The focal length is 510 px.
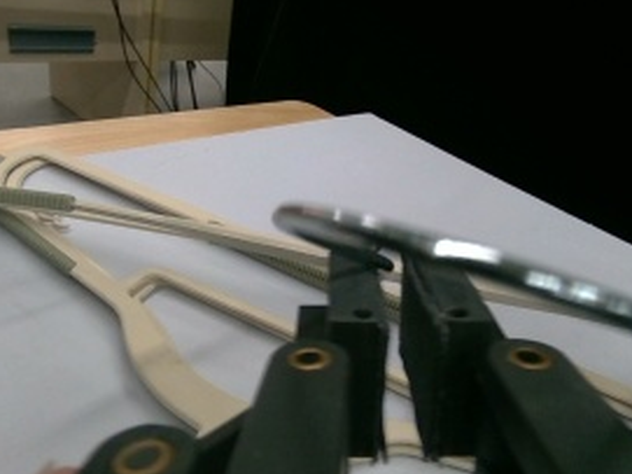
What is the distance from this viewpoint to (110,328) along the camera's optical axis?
0.737ft

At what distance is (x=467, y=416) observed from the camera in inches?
3.10

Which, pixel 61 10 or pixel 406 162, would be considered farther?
pixel 61 10

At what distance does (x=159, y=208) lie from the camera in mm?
303

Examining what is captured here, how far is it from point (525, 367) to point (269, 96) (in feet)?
4.507

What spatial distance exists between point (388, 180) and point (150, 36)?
1.248 m

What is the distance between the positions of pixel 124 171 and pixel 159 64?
130.7 cm

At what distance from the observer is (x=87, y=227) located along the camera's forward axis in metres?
0.280

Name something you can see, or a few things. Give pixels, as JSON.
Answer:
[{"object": "metal hook", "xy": [493, 269]}]

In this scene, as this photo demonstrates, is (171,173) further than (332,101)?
No

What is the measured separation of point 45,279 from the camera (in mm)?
240

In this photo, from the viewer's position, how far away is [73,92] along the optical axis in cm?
175.6

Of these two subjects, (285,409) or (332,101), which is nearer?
(285,409)

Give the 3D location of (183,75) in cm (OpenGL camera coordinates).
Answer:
(-44.2, 53.7, -170.9)

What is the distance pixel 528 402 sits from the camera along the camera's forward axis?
6.1 cm

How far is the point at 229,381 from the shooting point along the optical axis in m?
0.214

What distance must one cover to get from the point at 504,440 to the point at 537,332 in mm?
251

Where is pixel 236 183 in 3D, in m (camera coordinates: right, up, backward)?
(-0.056, 0.038, -0.365)
